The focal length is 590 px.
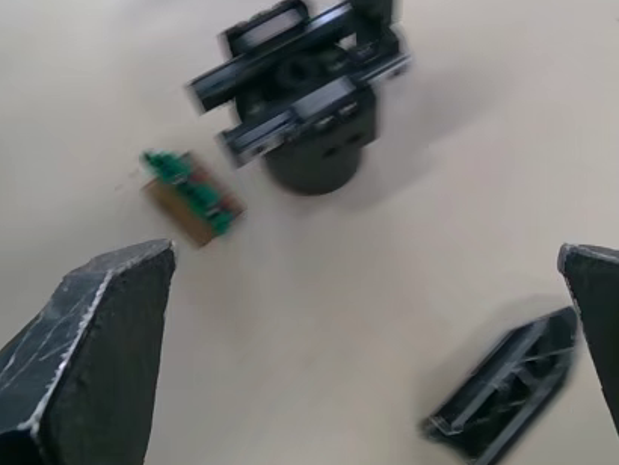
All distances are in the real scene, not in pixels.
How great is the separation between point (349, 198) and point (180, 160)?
0.245 feet

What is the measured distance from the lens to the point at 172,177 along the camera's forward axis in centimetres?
25.1

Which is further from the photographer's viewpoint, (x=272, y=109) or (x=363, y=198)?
(x=363, y=198)

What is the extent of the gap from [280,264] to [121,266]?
167 mm

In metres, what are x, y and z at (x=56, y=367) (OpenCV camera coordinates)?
(-0.026, 0.014, 0.064)

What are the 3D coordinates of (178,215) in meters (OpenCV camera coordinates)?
(-0.056, -0.008, 0.257)

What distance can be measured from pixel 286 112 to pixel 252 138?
0.047ft

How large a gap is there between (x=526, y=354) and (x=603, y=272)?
117 mm

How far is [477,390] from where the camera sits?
199 millimetres

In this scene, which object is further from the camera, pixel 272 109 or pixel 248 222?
pixel 248 222

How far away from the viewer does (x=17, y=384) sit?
6.2cm

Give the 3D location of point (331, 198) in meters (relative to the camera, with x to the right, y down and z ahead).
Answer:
(0.010, -0.015, 0.255)

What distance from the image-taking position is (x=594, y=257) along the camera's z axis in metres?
0.093

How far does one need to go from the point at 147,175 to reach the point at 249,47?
0.088 meters

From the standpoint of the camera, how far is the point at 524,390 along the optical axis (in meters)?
0.197

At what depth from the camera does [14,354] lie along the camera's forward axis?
0.216ft

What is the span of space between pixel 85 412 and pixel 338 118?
15.3 centimetres

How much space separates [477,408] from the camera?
0.644ft

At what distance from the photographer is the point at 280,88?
21.1 centimetres

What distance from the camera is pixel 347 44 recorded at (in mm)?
216
